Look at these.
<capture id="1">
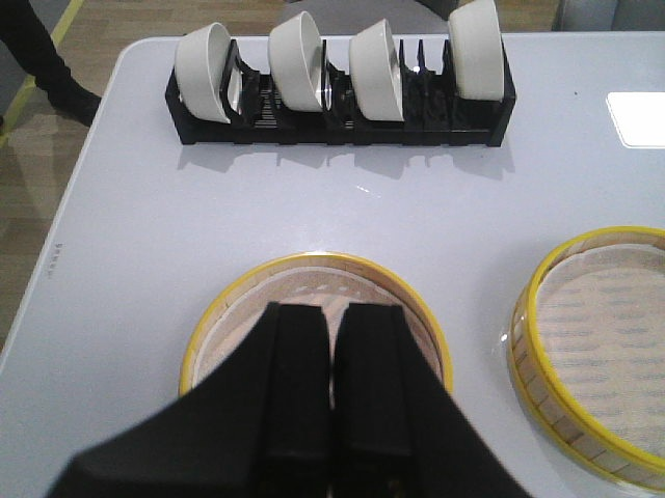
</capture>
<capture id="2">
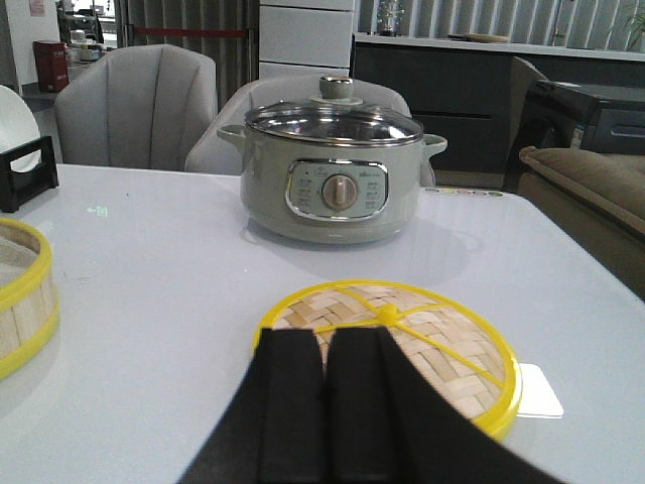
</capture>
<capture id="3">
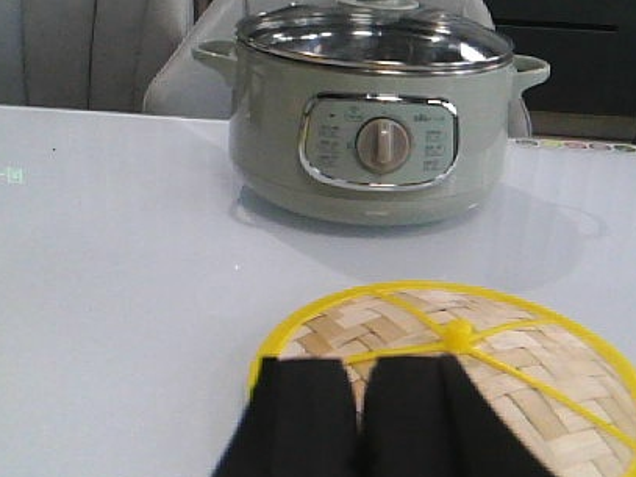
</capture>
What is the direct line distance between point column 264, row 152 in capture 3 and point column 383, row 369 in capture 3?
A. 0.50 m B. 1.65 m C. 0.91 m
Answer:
A. 0.50 m
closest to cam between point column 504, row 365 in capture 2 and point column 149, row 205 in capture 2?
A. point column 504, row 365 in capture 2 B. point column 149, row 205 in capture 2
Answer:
A. point column 504, row 365 in capture 2
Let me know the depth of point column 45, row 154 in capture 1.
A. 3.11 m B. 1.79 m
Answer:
B. 1.79 m
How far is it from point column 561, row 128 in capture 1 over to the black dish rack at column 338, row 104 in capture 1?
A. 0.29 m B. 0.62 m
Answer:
A. 0.29 m
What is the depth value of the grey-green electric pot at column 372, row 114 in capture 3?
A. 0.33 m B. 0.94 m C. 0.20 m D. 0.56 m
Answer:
D. 0.56 m
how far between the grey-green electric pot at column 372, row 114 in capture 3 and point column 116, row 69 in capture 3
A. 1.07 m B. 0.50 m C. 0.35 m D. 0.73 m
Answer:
A. 1.07 m
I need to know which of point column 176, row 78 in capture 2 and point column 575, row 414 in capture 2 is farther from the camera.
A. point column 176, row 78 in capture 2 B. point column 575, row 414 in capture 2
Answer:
A. point column 176, row 78 in capture 2
